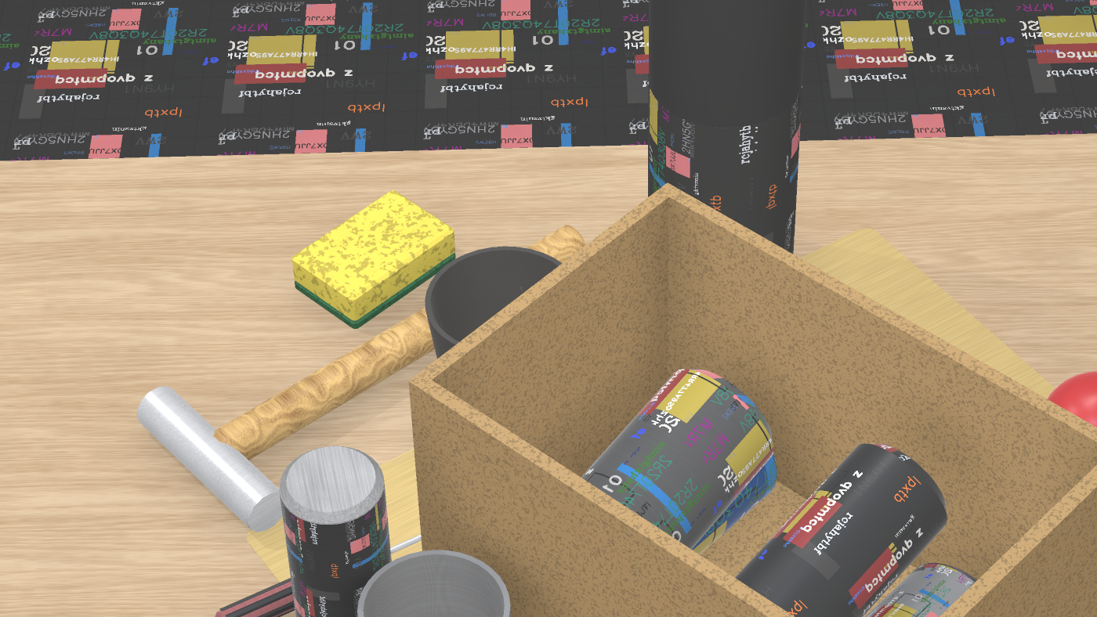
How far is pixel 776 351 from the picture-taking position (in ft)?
4.946

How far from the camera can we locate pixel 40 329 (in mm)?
1682

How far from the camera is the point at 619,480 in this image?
1403 millimetres

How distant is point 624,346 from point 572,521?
0.640 feet

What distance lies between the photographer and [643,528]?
1329 mm

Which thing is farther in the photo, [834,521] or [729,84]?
[729,84]

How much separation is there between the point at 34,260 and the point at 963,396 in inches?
24.30

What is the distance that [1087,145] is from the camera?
1783 millimetres

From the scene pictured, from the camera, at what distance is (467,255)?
1554 mm

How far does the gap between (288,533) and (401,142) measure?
67.91 inches

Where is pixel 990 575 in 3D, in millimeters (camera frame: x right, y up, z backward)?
(206, -125, -1304)

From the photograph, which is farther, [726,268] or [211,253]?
[211,253]

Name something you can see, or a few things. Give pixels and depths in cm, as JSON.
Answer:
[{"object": "jar", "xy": [686, 454], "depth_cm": 140.9}, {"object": "sponge", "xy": [374, 259], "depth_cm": 168.0}]

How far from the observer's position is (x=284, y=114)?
124.04 inches

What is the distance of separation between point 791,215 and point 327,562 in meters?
0.390

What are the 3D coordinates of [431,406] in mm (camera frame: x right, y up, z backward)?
(-59, -49, -1402)

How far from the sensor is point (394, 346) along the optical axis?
1631 mm

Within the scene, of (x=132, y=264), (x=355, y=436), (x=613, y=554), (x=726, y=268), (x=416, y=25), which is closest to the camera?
(x=613, y=554)
